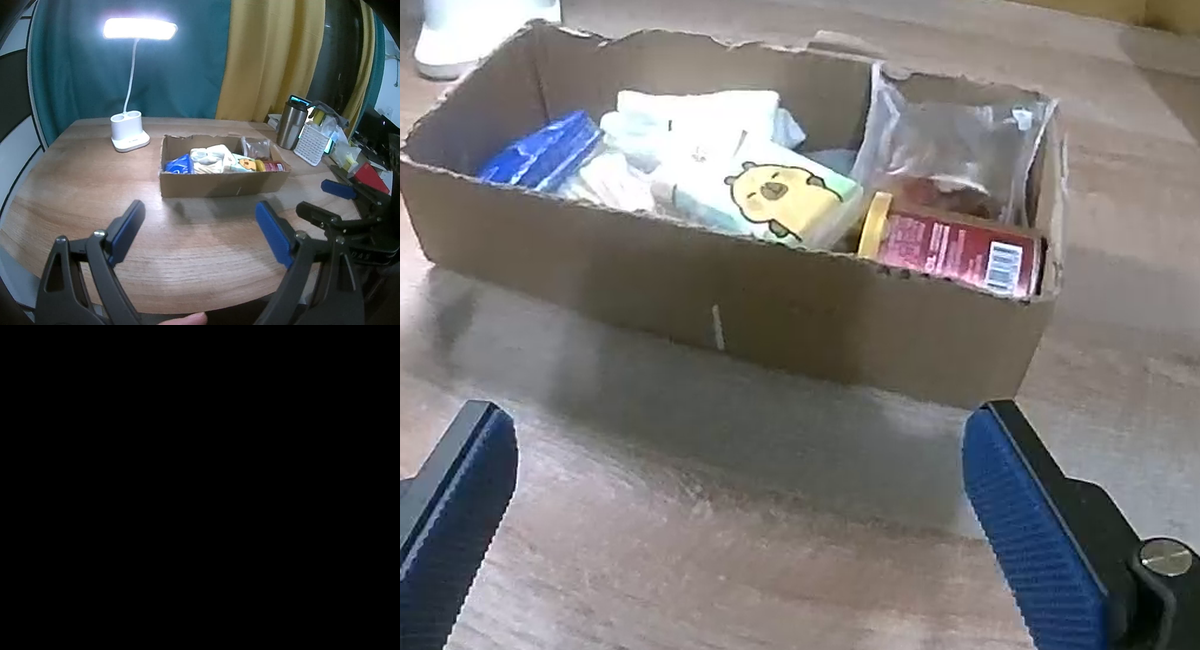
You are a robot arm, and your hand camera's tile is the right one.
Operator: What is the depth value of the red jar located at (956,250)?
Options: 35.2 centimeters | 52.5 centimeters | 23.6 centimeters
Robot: 23.6 centimeters
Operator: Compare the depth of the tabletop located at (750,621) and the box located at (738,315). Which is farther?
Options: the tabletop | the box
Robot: the box
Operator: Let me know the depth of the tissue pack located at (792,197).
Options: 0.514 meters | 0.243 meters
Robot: 0.243 meters
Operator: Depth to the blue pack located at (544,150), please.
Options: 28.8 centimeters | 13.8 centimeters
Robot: 28.8 centimeters
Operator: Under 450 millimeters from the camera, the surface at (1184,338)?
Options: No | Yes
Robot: Yes
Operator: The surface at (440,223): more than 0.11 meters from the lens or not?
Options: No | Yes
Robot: Yes
